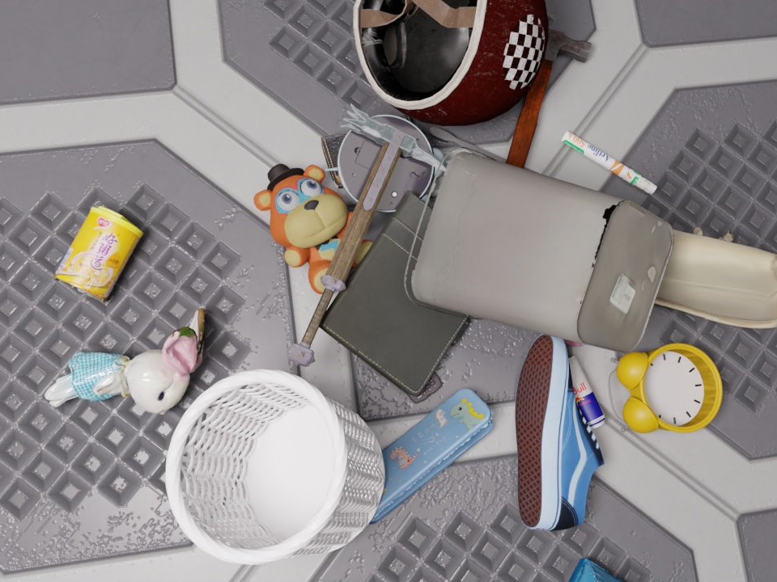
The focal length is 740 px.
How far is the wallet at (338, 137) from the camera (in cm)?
99.4
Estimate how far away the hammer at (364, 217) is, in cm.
88.6
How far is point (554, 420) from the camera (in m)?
0.894
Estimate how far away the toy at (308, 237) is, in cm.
94.0
